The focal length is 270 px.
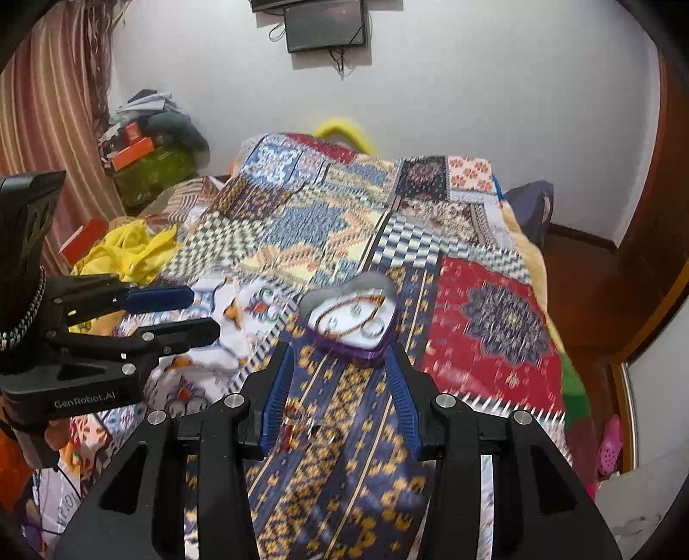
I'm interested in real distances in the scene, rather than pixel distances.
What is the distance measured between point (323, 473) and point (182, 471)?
0.464 feet

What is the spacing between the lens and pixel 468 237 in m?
0.44

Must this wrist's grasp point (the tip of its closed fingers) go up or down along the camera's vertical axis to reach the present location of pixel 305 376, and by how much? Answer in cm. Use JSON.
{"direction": "down", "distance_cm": 4.7}

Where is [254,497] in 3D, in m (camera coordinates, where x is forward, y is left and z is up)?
(0.144, 0.061, -0.159)

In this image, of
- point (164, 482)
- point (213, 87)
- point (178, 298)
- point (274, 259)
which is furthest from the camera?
point (213, 87)

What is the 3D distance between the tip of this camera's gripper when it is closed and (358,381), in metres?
0.11

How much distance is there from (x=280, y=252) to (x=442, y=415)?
1.067 feet

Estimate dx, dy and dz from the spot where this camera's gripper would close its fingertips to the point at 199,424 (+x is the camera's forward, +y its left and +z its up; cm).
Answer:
(-6.1, 4.4, -0.8)

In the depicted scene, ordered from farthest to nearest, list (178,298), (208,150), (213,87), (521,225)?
(208,150), (213,87), (521,225), (178,298)

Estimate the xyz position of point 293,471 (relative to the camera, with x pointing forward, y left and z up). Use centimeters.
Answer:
(16.4, 3.2, -14.2)

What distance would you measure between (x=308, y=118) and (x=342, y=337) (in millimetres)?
1405

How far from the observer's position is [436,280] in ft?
0.97

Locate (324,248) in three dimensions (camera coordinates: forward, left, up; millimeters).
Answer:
(363, 15, 50)

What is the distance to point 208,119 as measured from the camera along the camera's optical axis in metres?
1.32

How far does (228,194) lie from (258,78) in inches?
43.35

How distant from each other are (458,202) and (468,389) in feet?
1.68

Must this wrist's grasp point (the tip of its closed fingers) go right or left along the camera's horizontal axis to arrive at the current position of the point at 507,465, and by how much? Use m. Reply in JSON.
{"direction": "right", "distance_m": 0.047}

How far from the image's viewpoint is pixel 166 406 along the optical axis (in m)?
0.18

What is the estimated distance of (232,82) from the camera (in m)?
1.13

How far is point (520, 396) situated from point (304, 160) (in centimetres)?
65.2

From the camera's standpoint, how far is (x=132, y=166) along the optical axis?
3.639 ft

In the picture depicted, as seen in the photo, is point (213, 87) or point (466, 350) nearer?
point (466, 350)

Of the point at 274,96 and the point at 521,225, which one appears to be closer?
the point at 521,225

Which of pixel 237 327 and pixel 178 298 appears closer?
pixel 178 298

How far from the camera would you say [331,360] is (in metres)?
0.24

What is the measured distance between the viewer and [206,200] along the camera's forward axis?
929 mm

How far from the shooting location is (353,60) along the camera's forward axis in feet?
3.17
